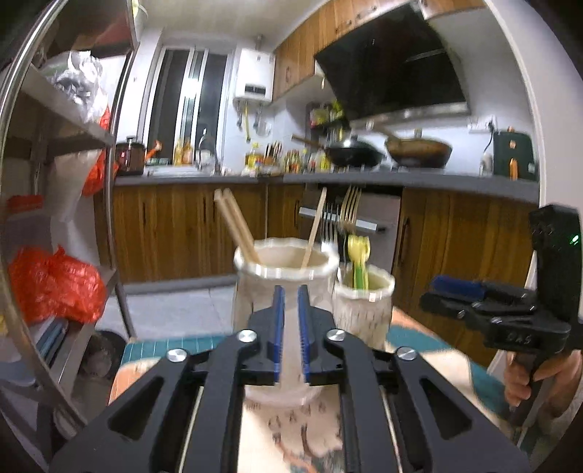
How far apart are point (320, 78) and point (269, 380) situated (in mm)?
1690

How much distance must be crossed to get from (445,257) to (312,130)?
5.413ft

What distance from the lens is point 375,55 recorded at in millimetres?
855

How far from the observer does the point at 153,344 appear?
221 millimetres

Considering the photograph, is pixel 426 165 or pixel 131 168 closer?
pixel 426 165

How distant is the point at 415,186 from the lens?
1.855 feet

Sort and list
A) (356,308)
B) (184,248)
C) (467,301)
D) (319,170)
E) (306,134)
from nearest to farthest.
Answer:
1. (467,301)
2. (356,308)
3. (184,248)
4. (319,170)
5. (306,134)

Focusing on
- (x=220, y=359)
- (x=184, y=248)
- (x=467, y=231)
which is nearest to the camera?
(x=220, y=359)

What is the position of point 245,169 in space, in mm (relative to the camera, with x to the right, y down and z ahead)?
(-306, -489, 1509)

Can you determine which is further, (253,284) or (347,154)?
(347,154)

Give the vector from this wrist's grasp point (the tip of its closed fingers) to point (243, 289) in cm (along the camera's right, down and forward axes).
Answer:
(-3.3, 0.3, 2.9)

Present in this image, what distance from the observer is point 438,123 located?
89.7cm

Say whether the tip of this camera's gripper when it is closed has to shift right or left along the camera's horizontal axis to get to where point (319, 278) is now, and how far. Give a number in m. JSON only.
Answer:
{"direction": "right", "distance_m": 0.021}

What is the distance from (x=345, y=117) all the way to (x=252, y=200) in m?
0.905

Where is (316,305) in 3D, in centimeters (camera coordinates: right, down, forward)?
(1.9, 4.8, 15.4)

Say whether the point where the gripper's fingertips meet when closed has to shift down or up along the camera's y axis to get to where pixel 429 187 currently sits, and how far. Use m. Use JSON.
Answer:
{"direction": "up", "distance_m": 0.177}

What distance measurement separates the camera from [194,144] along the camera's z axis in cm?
182.1

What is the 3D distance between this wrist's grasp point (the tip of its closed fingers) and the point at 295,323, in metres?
0.031

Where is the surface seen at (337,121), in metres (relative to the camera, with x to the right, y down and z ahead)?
(0.362, -0.878, 1.494)

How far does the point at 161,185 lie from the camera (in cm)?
120.1

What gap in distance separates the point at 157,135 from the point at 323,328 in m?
2.198

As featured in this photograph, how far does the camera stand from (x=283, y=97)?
1663 millimetres

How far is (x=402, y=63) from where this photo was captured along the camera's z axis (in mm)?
781

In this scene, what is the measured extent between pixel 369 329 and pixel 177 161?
199.7 cm

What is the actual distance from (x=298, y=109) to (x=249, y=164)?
690 millimetres

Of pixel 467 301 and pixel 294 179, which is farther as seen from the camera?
pixel 294 179

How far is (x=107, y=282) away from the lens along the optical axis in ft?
1.559
